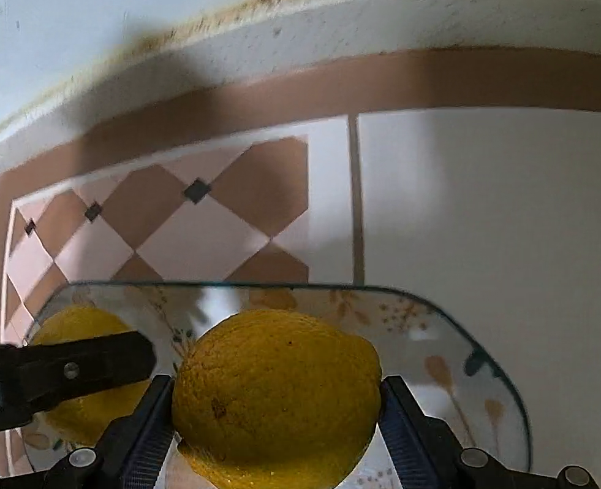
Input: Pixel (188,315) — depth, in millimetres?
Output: ~161 mm
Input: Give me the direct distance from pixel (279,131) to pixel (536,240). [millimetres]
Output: ~131 mm
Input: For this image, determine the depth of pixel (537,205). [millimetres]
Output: ~140 mm
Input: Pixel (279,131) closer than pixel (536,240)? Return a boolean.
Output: false
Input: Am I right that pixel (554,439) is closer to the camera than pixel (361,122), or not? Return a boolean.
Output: true
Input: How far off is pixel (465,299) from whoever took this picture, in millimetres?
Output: ~143 mm
